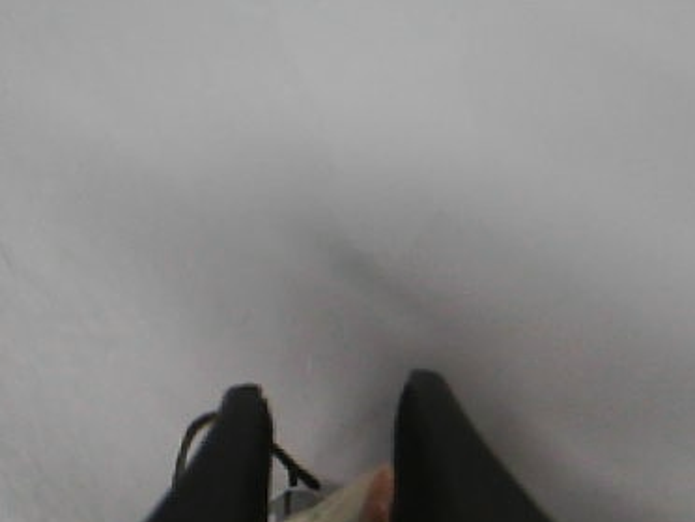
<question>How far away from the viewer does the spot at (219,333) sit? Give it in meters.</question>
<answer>0.207m</answer>
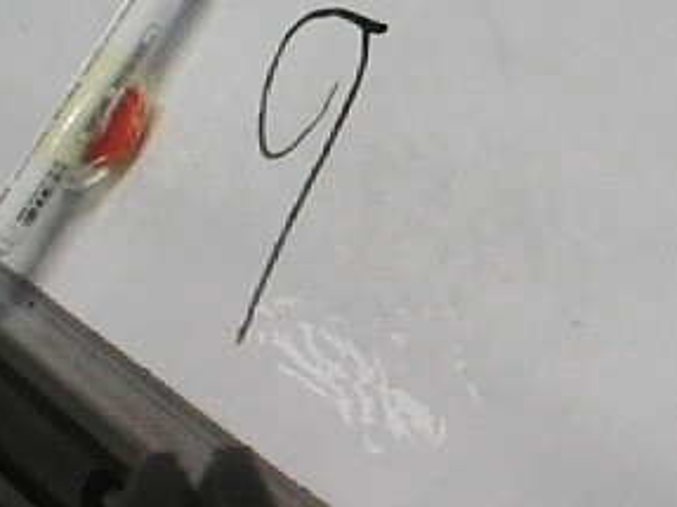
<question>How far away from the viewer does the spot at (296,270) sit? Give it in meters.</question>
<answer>0.322m</answer>
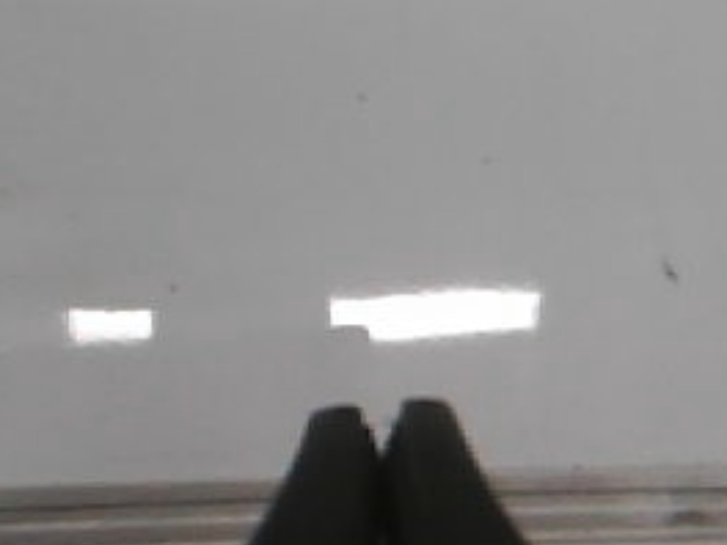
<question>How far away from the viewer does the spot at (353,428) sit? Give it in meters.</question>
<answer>0.109m</answer>
